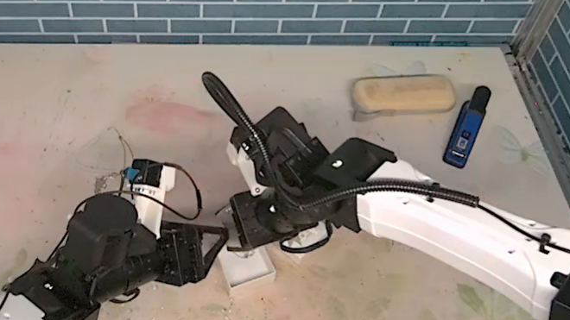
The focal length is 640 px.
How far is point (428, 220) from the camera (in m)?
0.545
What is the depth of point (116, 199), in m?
0.680
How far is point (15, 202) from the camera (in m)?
1.022
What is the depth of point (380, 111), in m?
1.108
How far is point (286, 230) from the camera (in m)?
0.740
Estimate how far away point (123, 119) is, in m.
1.128
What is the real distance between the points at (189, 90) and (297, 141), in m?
0.525
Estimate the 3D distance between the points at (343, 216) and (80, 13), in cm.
77.1
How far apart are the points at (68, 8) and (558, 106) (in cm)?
93.6
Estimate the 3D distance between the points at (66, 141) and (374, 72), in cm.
58.8
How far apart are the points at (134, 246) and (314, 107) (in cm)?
53.7
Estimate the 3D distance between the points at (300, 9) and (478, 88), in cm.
34.5
